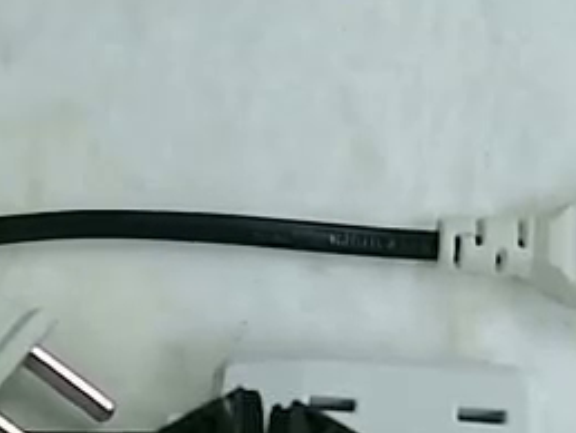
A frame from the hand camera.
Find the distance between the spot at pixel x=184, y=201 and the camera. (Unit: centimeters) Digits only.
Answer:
17.7
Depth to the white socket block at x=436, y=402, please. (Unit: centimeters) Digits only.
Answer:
15.1
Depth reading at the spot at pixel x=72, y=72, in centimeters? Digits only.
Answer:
18.3
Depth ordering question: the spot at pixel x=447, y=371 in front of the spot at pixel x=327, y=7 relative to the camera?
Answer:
yep
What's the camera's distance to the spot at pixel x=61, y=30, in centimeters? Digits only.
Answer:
18.6
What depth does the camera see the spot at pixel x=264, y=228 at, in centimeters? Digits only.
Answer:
17.4
